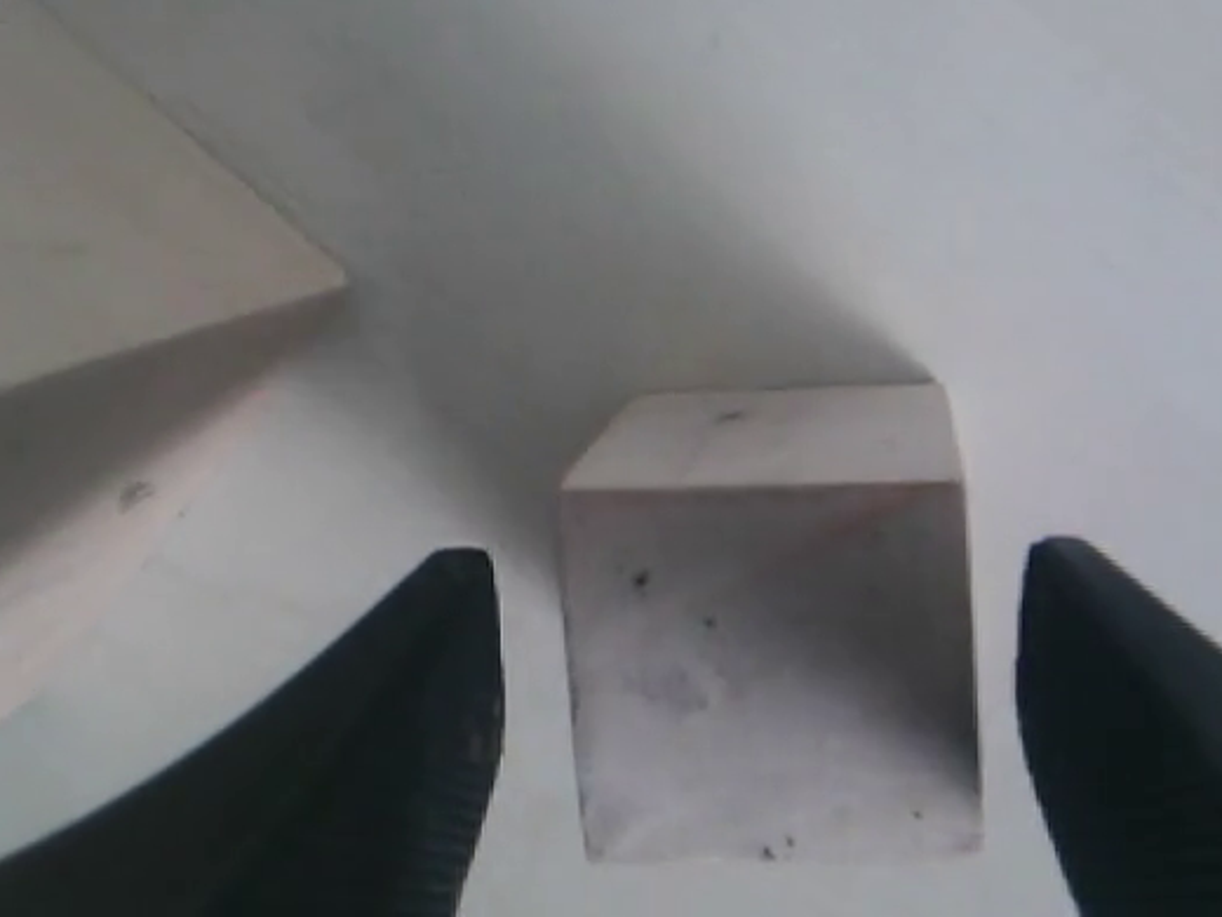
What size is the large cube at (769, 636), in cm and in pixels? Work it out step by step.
Actual span ~ 5.2 cm
Edge pixels: (756, 393), (781, 860)
Span in the image = sqrt((781 - 756)**2 + (860 - 393)**2) = 468 px
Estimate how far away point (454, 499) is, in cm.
15.6
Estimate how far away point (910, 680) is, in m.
0.110
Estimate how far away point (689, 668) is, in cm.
11.3
